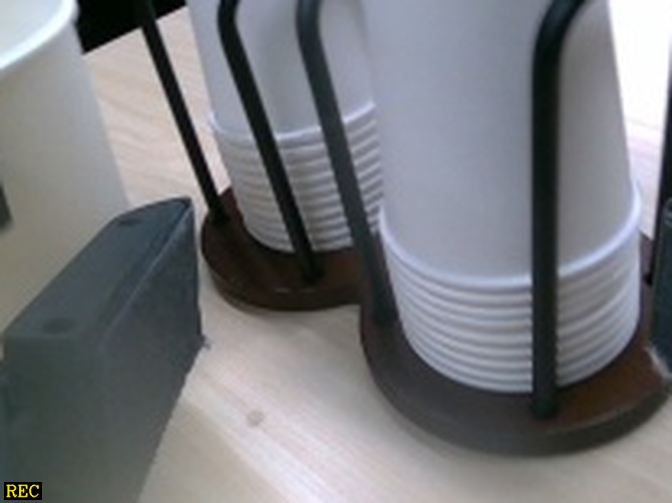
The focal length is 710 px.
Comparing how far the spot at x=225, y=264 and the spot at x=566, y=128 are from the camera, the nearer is the spot at x=566, y=128.
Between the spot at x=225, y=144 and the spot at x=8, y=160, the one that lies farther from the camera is the spot at x=225, y=144.
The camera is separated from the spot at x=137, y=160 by 399 millimetres.
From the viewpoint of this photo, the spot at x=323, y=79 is 188 millimetres away.
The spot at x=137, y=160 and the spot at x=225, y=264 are 140 millimetres apart.
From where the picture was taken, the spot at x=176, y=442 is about 237 millimetres away.
